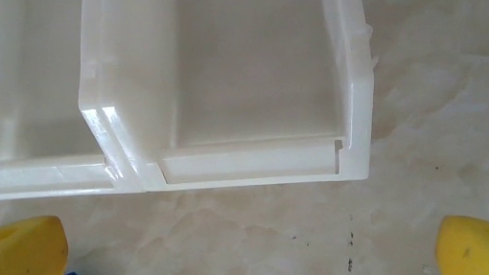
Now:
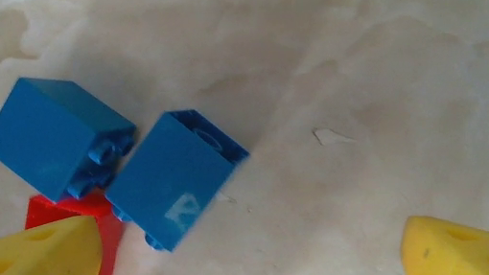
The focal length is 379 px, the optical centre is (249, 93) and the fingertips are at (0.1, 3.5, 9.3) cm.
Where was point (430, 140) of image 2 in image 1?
out of view
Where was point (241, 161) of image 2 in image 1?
out of view
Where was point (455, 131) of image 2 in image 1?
out of view
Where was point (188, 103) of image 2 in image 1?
[71, 267]
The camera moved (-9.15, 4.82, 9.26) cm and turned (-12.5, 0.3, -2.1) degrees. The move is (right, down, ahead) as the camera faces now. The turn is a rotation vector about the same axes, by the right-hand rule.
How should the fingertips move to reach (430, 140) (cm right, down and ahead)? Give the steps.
In image 1: out of view, so can't triangulate
Depth by eye: about 14.5 cm
Right of the camera = (x - centre x) * depth / focal length = (430 - 249) * 14.5 / 379 = 6.9 cm
Down from the camera = (y - centre y) * depth / focal length = (140 - 93) * 14.5 / 379 = 1.8 cm
Offset = (right, down, depth) - fingertips = (6.9, 1.8, 14.5) - (0.1, 3.5, 9.3) = (6.8, -1.7, 5.2) cm
Between the fingers? no
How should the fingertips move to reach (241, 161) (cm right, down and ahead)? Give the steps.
In image 1: out of view, so can't triangulate
Depth by eye: about 14.8 cm
Right of the camera = (x - centre x) * depth / focal length = (241 - 249) * 14.8 / 379 = -0.3 cm
Down from the camera = (y - centre y) * depth / focal length = (161 - 93) * 14.8 / 379 = 2.7 cm
Offset = (right, down, depth) - fingertips = (-0.3, 2.7, 14.8) - (0.1, 3.5, 9.3) = (-0.4, -0.8, 5.5) cm
Between the fingers? no
